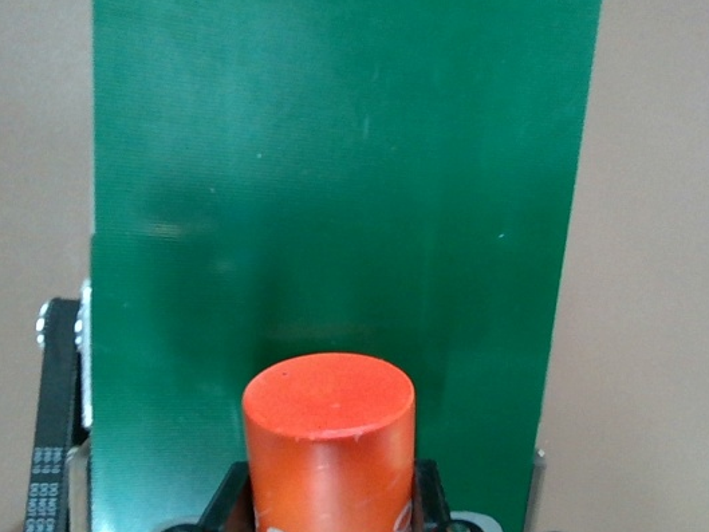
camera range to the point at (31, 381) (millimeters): 224
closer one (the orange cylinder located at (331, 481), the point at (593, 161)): orange cylinder located at (331, 481)
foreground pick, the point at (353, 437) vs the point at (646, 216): point at (353, 437)
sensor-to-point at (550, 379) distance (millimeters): 258
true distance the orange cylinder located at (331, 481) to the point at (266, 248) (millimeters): 72
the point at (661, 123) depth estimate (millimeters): 248
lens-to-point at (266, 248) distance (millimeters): 160
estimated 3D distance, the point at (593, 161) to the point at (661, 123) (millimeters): 39
